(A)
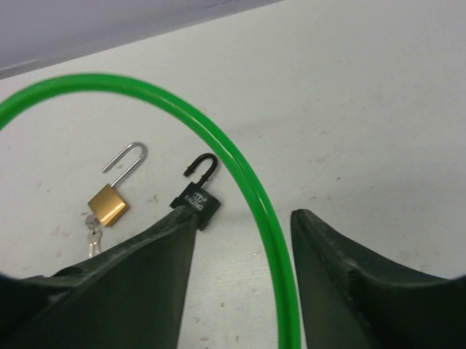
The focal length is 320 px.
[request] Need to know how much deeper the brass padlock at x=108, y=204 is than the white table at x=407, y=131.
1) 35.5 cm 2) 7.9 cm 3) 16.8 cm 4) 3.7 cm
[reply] 2) 7.9 cm
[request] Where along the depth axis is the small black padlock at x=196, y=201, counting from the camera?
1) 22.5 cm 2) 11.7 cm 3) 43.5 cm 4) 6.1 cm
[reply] 3) 43.5 cm
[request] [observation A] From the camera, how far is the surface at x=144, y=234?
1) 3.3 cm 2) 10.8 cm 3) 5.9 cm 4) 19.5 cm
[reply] 2) 10.8 cm
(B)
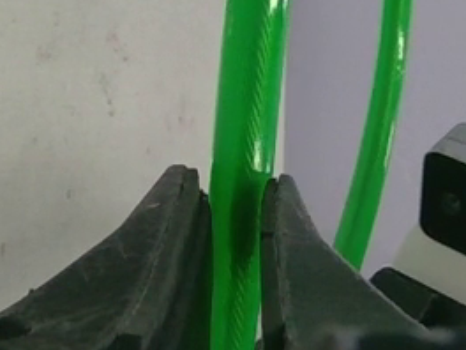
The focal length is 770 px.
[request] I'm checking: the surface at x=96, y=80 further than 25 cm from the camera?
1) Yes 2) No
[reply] 1) Yes
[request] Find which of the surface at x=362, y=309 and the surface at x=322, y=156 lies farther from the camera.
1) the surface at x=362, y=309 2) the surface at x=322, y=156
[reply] 2) the surface at x=322, y=156
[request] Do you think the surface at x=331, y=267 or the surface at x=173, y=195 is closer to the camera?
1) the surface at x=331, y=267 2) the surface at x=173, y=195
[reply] 1) the surface at x=331, y=267
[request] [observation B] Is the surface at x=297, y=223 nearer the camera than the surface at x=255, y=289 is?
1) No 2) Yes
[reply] 1) No
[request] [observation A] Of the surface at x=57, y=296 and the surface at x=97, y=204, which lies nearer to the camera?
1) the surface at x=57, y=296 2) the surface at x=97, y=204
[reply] 1) the surface at x=57, y=296
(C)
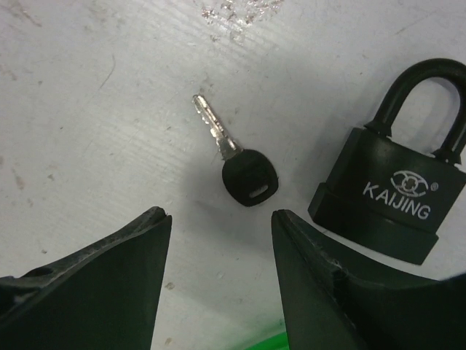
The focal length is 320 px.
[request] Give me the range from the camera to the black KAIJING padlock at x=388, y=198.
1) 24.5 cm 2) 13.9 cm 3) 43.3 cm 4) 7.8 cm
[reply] 2) 13.9 cm
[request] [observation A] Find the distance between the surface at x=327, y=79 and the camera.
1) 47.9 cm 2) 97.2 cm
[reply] 1) 47.9 cm
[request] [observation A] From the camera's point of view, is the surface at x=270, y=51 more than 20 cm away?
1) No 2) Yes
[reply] 2) Yes
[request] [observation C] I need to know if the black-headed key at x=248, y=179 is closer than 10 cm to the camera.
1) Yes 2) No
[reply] 2) No
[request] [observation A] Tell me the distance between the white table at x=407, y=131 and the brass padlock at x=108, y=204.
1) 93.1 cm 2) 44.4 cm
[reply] 2) 44.4 cm
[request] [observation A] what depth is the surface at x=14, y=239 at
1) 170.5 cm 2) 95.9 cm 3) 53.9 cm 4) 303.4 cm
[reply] 3) 53.9 cm
